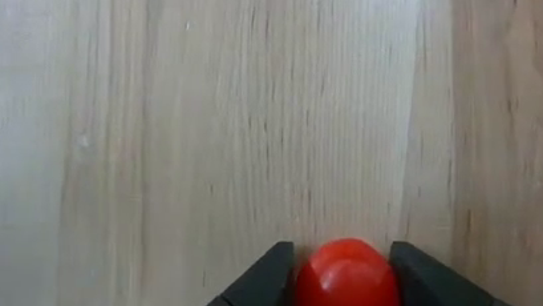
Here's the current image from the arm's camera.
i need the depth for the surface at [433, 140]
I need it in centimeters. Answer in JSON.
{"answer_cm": 9.9}
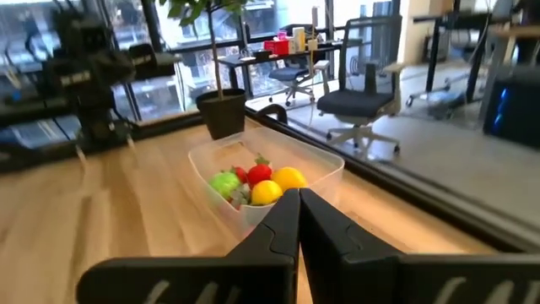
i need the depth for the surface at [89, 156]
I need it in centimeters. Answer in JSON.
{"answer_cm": 62.2}
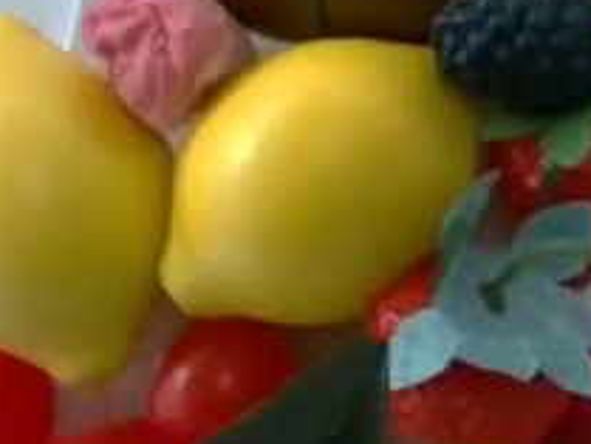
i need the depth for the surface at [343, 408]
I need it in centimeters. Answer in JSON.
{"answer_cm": 8.3}
